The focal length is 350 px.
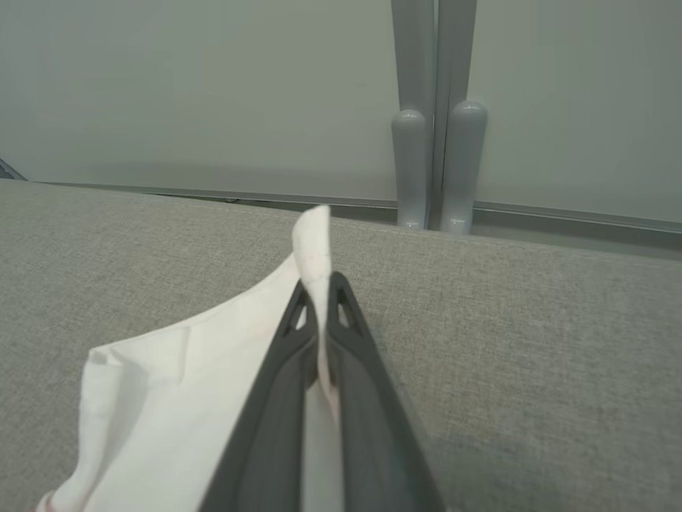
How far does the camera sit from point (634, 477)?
11.1 cm

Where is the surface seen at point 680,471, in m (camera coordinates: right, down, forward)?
(0.105, 0.066, 0.110)

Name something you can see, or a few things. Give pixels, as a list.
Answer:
- white sleeve (175,397)
- grey double post (464,166)

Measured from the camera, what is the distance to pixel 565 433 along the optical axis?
120mm

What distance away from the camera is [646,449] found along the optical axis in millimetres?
115

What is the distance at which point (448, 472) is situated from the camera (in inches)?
4.63

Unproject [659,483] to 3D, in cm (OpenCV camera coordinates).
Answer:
(9.7, 6.9, 10.9)

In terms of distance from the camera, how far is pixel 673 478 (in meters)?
0.109

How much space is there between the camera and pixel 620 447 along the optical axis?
0.116 metres

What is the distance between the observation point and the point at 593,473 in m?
0.113

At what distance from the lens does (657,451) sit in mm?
115
